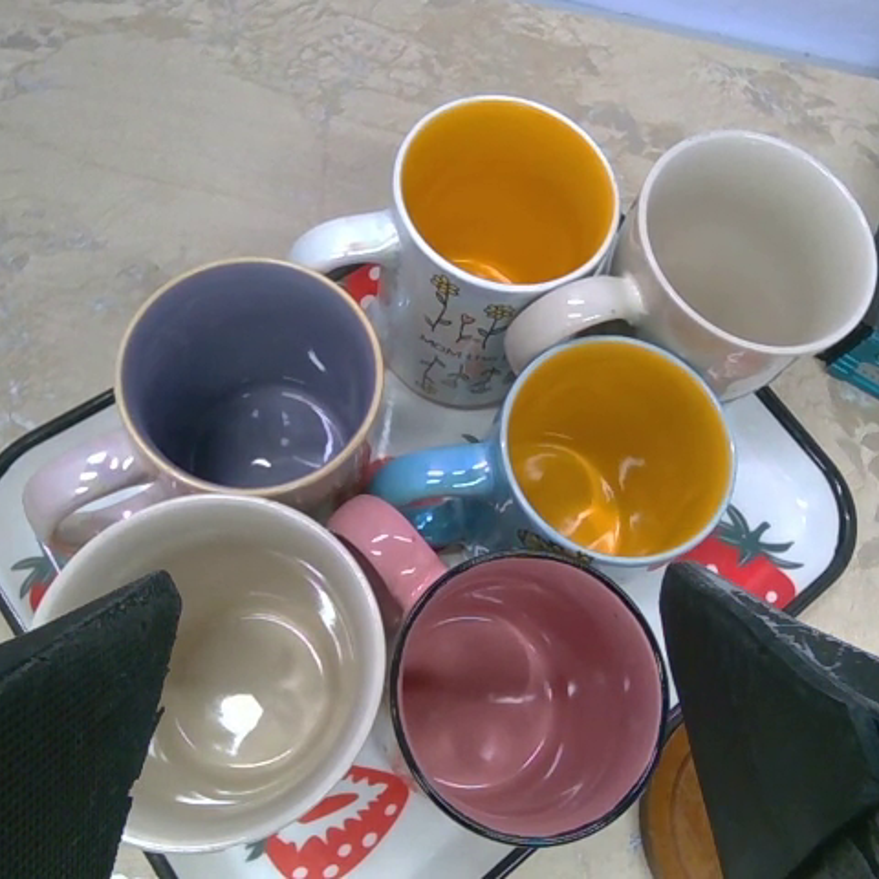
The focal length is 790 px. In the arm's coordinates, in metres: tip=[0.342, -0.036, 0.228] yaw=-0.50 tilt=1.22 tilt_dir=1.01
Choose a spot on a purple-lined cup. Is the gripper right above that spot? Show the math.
Purple-lined cup: pixel (251, 358)
Where the gripper would land: (391, 638)
Gap right in the picture ~ -0.056 m
Gap up in the picture ~ 0.123 m
Picture right, in the arm's axes = (cos(yaw), sin(yaw)) = (cos(-0.50), sin(-0.50)) = (0.878, -0.479)
Picture up, in the arm's axes = (-sin(yaw), cos(yaw)) = (0.479, 0.878)
Move = gap right * picture right + gap up * picture up = -0.056 * (0.878, -0.479) + 0.123 * (0.479, 0.878) = (0.010, 0.135) m
New position = tip + move = (0.342, -0.036) + (0.010, 0.135) = (0.352, 0.099) m
Distance to move = sqrt(0.010**2 + 0.135**2) = 0.135 m
Lined up (within 0.02 m)? 0.135 >= 0.02, so no
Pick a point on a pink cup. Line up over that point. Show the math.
Pink cup: pixel (526, 667)
Where the gripper would land: (391, 638)
Gap right in the picture ~ 0.066 m
Gap up in the picture ~ 0.006 m, after correcting for the viewing angle (in raw pixels, the point is below the landing spot)
Picture right, in the arm's axes = (cos(yaw), sin(yaw)) = (cos(-0.50), sin(-0.50)) = (0.878, -0.479)
Picture up, in the arm's axes = (-sin(yaw), cos(yaw)) = (0.479, 0.878)
Move = gap right * picture right + gap up * picture up = 0.066 * (0.878, -0.479) + 0.006 * (0.479, 0.878) = (0.061, -0.026) m
New position = tip + move = (0.342, -0.036) + (0.061, -0.026) = (0.403, -0.062) m
Distance to move = sqrt(0.061**2 + (-0.026)**2) = 0.066 m
Already lined up (within 0.02 m)? 0.066 >= 0.02, so no
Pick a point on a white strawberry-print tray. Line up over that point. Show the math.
White strawberry-print tray: pixel (376, 834)
Where the gripper would land: (391, 638)
Gap right in the picture ~ 0.008 m
Gap up in the picture ~ -0.060 m
Picture right, in the arm's axes = (cos(yaw), sin(yaw)) = (cos(-0.50), sin(-0.50)) = (0.878, -0.479)
Picture up, in the arm's axes = (-sin(yaw), cos(yaw)) = (0.479, 0.878)
Move = gap right * picture right + gap up * picture up = 0.008 * (0.878, -0.479) + (-0.060) * (0.479, 0.878) = (-0.022, -0.057) m
New position = tip + move = (0.342, -0.036) + (-0.022, -0.057) = (0.320, -0.093) m
Distance to move = sqrt((-0.022)**2 + (-0.057)**2) = 0.061 m
Already lined up (within 0.02 m)? 0.061 >= 0.02, so no
